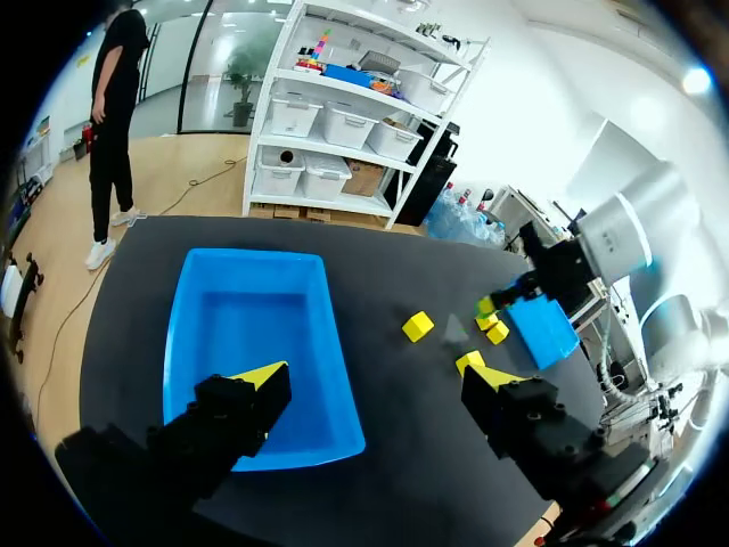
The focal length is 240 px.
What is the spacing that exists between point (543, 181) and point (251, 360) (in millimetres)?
3492

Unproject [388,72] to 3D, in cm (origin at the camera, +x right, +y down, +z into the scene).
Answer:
(8.7, -135.8, 114.3)

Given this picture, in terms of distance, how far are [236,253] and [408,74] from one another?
1.581 m

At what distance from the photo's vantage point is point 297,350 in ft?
0.889

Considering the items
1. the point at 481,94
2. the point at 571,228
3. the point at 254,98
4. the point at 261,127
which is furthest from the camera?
the point at 571,228

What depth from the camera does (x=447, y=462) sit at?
0.777ft

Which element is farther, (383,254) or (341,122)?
(341,122)

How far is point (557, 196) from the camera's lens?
2618 millimetres

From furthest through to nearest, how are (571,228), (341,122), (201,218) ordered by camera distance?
1. (571,228)
2. (341,122)
3. (201,218)

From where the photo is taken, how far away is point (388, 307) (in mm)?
380

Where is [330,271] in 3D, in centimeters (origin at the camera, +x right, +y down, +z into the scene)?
(-7.2, -1.1, 37.9)

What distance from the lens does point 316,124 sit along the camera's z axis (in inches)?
51.43

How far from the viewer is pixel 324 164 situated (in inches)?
55.09

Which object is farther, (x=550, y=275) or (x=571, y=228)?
(x=571, y=228)

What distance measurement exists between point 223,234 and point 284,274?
0.519 feet

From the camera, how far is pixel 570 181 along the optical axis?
240.3 centimetres

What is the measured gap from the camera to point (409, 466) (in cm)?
22.1

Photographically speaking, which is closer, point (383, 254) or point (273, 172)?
point (383, 254)

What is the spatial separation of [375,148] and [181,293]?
4.993 feet

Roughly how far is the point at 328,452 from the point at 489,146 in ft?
8.610

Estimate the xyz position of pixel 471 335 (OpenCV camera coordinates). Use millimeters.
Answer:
(177, 105, 412)

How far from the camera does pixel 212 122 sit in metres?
1.760

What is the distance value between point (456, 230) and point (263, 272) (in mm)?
1813
